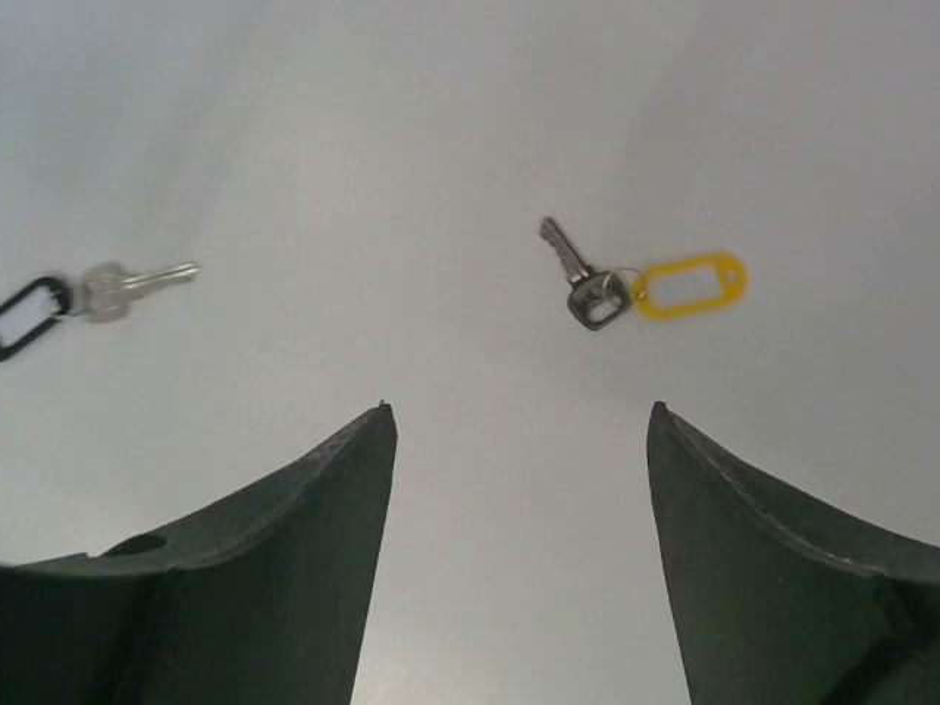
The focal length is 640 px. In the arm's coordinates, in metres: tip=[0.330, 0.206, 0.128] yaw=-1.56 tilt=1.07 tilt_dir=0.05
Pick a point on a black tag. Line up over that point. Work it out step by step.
Black tag: pixel (28, 315)
Where the gripper would land: (536, 441)
Gap right in the image ≈ -0.223 m
Gap up in the image ≈ 0.054 m
Image right, in the arm's axes = (cos(yaw), sin(yaw)) = (cos(-1.56), sin(-1.56)) = (0.011, -1.000)
Image up, in the arm's axes = (-sin(yaw), cos(yaw)) = (1.000, 0.011)
Move = gap right × image right + gap up × image up = -0.223 × (0.011, -1.000) + 0.054 × (1.000, 0.011) = (0.052, 0.224) m
Target = tip + move = (0.330, 0.206) + (0.052, 0.224) = (0.382, 0.430) m
Distance to move = √(0.052² + 0.224²) = 0.230 m
Lined up before moving (within 0.02 m)? 0.230 ≥ 0.02, so no
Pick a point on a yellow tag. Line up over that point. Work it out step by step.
Yellow tag: pixel (729, 270)
Where the gripper would land: (536, 441)
Gap right in the image ≈ 0.082 m
Gap up in the image ≈ 0.072 m
Image right, in the arm's axes = (cos(yaw), sin(yaw)) = (cos(-1.56), sin(-1.56)) = (0.011, -1.000)
Image up, in the arm's axes = (-sin(yaw), cos(yaw)) = (1.000, 0.011)
Move = gap right × image right + gap up × image up = 0.082 × (0.011, -1.000) + 0.072 × (1.000, 0.011) = (0.073, -0.081) m
Target = tip + move = (0.330, 0.206) + (0.073, -0.081) = (0.403, 0.125) m
Distance to move = √(0.073² + (-0.081)²) = 0.109 m
Lined up before moving (within 0.02 m)? 0.109 ≥ 0.02, so no
